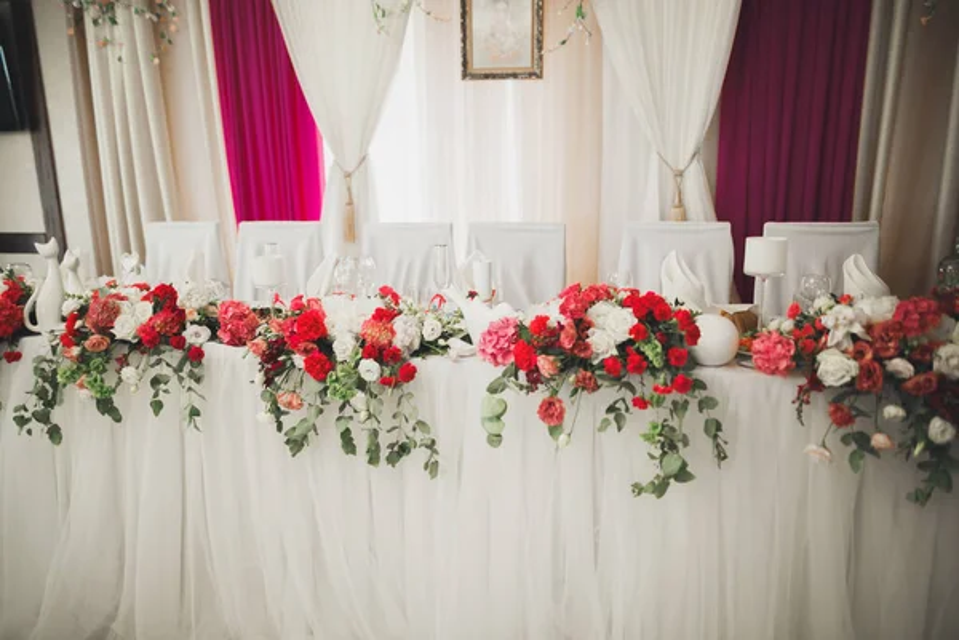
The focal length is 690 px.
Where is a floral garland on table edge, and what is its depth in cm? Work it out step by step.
Position in the image: (606, 362)
Endpoints: (488, 330), (715, 407)
Apparent size = √((715 − 488)² + (407 − 330)²) = 240 px
Physical size ≈ 57.9 cm
Depth = focal length × physical size ÷ apparent size = 690 × 57.9 ÷ 240 = 166.5 cm
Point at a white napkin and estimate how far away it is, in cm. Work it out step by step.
Position in the image: (681, 284)
Endpoints: (664, 260), (700, 308)
Apparent size = √((700 − 664)² + (308 − 260)²) = 60 px
Physical size ≈ 17.4 cm
Depth = focal length × physical size ÷ apparent size = 690 × 17.4 ÷ 60 = 200.1 cm
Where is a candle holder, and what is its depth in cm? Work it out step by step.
Position in the image: (764, 266)
Endpoints: (760, 328), (767, 239)
Apparent size = √((767 − 760)² + (328 − 239)²) = 89 px
Physical size ≈ 26.9 cm
Depth = focal length × physical size ÷ apparent size = 690 × 26.9 ÷ 89 = 208.6 cm
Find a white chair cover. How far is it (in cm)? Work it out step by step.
Position in the image: (819, 255)
Endpoints: (766, 288), (878, 224)
Apparent size = √((878 − 766)² + (288 − 224)²) = 129 px
Physical size ≈ 57.2 cm
Depth = focal length × physical size ÷ apparent size = 690 × 57.2 ÷ 129 = 306.0 cm
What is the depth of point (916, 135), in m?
3.633
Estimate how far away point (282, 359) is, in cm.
182.7
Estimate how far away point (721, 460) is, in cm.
166.7
